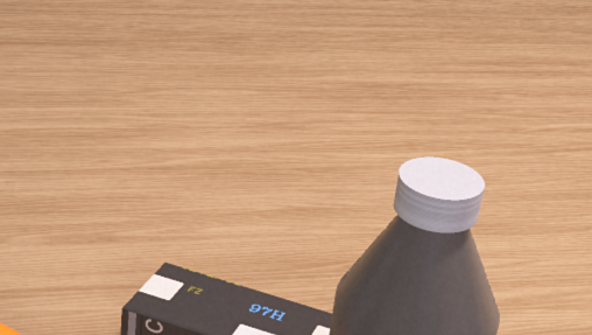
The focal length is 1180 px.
Input: How far off is point (554, 22) from point (428, 332) in m? Format: JSON
Output: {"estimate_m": 0.716}
Input: I want to know how far the bottle at (413, 321) is from point (210, 266). Use m. Format: JSON
Output: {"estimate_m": 0.268}
Input: distance point (414, 278) and point (203, 267)
Use m. Format: JSON
Output: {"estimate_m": 0.268}
Input: What depth does the camera see the bottle at (413, 321) at in m? Format: JSON
Output: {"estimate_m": 0.404}
Input: How far away does point (428, 332) sit from the point where this was shot in m? Format: JSON
Output: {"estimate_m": 0.404}
